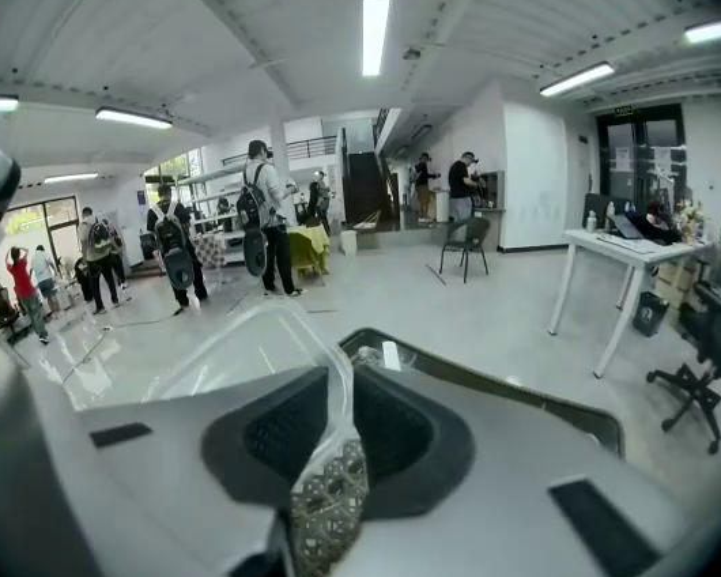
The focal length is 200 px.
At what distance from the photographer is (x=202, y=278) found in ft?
7.374

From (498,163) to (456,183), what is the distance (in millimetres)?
808

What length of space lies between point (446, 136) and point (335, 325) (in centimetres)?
474.9

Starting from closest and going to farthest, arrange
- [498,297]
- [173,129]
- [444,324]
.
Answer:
1. [444,324]
2. [498,297]
3. [173,129]

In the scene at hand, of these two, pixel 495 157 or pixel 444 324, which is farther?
pixel 495 157

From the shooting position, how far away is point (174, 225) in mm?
1649

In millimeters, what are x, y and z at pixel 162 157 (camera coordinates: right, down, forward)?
(-4372, -2830, 2775)

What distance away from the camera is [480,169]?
3.087m

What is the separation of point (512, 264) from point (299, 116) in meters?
4.257

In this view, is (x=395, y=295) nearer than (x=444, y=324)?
No

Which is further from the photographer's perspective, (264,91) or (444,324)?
(264,91)

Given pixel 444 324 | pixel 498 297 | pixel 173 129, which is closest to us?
pixel 444 324

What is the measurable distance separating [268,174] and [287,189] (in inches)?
9.99

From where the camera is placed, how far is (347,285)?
2480 millimetres

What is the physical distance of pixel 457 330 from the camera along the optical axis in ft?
5.035

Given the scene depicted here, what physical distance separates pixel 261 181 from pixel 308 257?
3.400 ft

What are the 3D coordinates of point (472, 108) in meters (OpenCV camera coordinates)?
(2.161, -3.198, 2.705)

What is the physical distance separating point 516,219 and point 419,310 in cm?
251.9

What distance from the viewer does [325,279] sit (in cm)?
268.9

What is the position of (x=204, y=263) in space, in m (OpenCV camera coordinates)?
(-2.298, -0.328, 2.525)

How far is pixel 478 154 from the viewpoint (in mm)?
3039

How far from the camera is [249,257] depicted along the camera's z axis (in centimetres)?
180.4

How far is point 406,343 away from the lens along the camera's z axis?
494 mm
